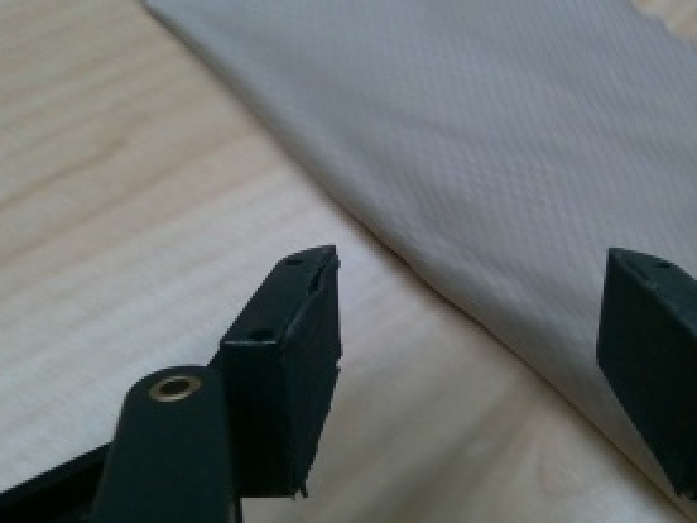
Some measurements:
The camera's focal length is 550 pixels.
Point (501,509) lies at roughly 10.8 centimeters from the camera.
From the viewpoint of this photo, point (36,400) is 12.2 centimeters away.
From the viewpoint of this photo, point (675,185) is 14.1 centimeters away.
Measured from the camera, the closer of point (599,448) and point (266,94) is point (599,448).
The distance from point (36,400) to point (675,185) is 16.3 centimeters.
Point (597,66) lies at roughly 16.1 centimeters from the camera.
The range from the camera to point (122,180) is 14.6 centimeters.
